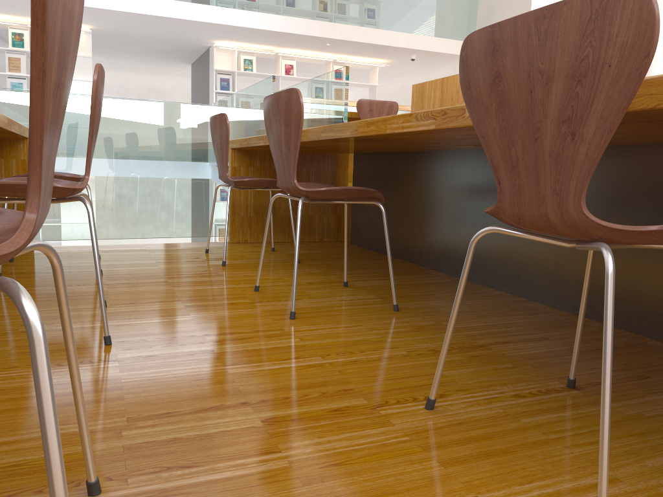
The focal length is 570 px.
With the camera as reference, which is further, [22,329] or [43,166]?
[22,329]

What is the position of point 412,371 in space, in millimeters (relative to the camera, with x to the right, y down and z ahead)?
(187, 283, 1324)

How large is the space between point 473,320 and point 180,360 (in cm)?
92

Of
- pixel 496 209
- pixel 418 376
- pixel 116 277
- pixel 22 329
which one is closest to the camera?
pixel 496 209

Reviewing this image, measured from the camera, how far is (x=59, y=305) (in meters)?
0.70

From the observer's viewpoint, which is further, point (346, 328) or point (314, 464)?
point (346, 328)

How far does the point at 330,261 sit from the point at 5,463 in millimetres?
2085

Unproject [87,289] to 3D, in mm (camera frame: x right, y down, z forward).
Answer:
(-873, 147, 2056)

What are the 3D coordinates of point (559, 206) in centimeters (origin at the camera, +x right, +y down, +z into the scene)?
(33, -6, 84)

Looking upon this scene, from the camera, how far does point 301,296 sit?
205cm

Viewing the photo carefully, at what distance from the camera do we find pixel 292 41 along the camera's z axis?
8572mm

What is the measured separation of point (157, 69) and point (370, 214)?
969 cm

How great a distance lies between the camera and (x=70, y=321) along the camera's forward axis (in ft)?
2.32

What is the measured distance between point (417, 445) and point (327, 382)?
316 mm

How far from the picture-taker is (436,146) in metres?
2.24

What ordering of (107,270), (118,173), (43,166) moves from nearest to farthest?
(43,166), (107,270), (118,173)

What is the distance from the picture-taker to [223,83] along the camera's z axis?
9.03 m

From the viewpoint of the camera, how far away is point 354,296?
208cm

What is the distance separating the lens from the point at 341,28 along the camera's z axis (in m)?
8.34

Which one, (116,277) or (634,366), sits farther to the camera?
(116,277)

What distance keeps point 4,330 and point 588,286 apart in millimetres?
1453

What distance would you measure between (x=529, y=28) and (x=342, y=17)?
26.9 ft

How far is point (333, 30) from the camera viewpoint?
8.29 metres
